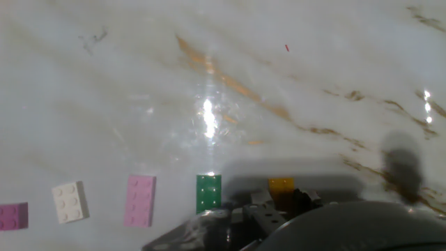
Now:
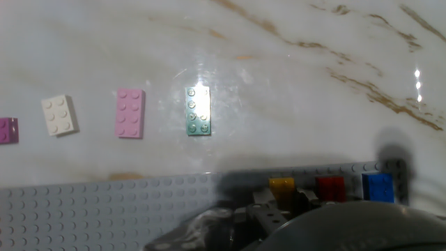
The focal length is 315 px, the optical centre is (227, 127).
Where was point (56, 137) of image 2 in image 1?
[65, 223]
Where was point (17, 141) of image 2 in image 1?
[26, 226]
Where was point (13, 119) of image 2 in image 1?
[23, 204]
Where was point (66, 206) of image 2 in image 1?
out of view
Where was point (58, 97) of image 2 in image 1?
[69, 184]
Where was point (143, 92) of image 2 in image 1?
[153, 179]
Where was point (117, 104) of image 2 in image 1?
[127, 193]
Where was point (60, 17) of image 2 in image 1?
[74, 101]
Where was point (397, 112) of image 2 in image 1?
[412, 202]
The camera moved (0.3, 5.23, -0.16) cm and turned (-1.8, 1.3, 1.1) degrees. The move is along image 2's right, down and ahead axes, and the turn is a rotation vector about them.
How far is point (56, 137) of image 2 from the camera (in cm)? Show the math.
Same point in image 1: (65, 223)
Lens distortion: small
Without the rotation = (65, 223) rotated by (1.8, -1.3, -1.1) degrees = (59, 217)
Disparity in y = 217 - 137 = 80 px
Pixels from centre = 217 - 127 = 90 px
Depth = (focal length * move down - pixels from centre * move ahead) / disparity = (315 * 5.23 - 90 * (-0.16)) / 80 = (1647.45 - (-14.4)) / 80 = 1661.85 / 80 = 20.8 cm
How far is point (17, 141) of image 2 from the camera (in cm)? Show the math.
Same point in image 1: (26, 226)
Lens distortion: small
Without the rotation = (26, 226) rotated by (1.8, -1.3, -1.1) degrees = (20, 221)
Disparity in y = 221 - 141 = 80 px
Pixels from centre = 221 - 127 = 94 px
Depth = (focal length * move down - pixels from centre * move ahead) / disparity = (315 * 5.23 - 94 * (-0.16)) / 80 = (1647.45 - (-15.04)) / 80 = 1662.49 / 80 = 20.8 cm
